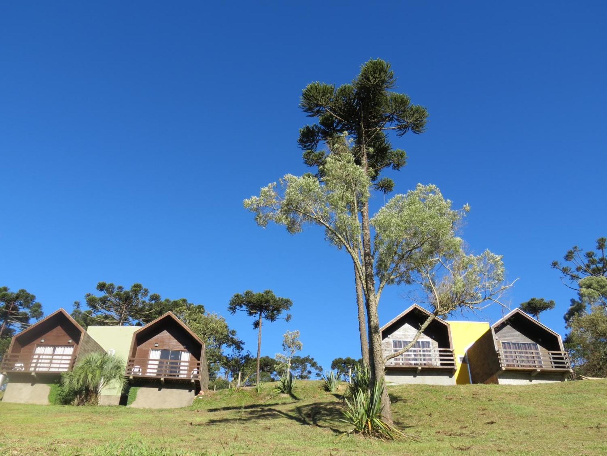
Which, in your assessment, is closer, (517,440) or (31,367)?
(517,440)

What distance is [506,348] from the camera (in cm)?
2856

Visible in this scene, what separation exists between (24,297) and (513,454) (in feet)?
175

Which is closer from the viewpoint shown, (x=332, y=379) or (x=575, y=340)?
(x=332, y=379)

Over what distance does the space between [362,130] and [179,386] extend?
828 inches

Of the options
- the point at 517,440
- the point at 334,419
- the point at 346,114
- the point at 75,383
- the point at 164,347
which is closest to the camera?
the point at 517,440

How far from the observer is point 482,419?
16.0m

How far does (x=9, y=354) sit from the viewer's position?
26797 mm

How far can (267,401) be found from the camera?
82.3 feet

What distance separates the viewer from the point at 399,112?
67.5 feet

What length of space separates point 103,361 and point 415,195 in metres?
21.8

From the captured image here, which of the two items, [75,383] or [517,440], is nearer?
[517,440]

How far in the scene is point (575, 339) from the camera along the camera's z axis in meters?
33.3

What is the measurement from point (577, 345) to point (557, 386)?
63.5ft

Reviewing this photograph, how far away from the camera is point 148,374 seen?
27.1 metres

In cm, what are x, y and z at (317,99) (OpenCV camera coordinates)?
(71, -645, 2008)

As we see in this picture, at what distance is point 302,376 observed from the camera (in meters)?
62.8

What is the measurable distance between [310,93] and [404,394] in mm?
16876

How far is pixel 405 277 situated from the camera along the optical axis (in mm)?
17672

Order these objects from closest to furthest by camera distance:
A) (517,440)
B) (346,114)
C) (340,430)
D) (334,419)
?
(517,440) → (340,430) → (334,419) → (346,114)

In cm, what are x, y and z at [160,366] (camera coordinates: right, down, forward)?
(-1019, 980, 2842)

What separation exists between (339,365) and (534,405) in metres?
43.3

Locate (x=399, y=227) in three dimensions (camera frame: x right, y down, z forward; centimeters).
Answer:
(393, -2, 1642)
